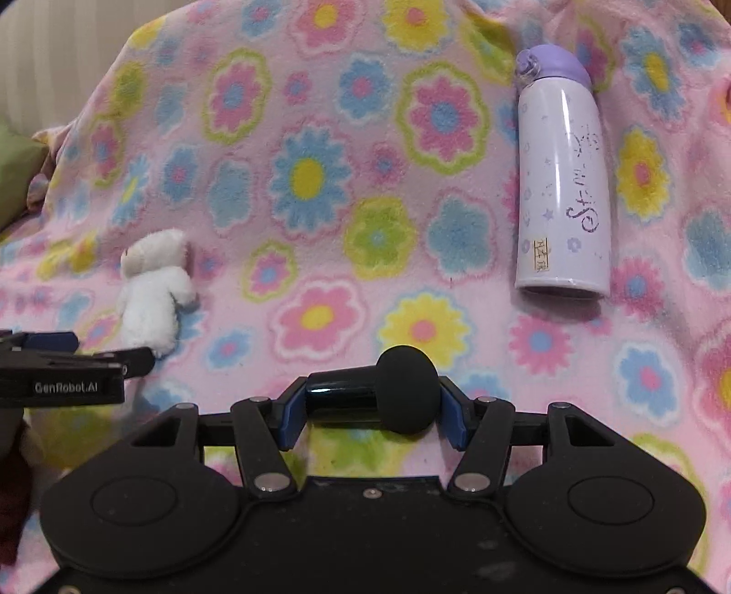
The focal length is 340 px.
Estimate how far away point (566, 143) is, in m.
0.17
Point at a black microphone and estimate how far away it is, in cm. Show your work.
Position in the image: (397, 392)
Edges: (310, 374), (440, 395)
Size in pixels = sqrt((440 - 310)^2 + (395 - 374)^2) = 132 px
Physical size ≈ 4.9 cm
Depth = focal length * physical size / size in pixels = 340 * 4.9 / 132 = 12.6 cm
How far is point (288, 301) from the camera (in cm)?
22.6
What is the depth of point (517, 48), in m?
0.20
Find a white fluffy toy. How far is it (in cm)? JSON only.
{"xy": [153, 267], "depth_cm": 21.5}
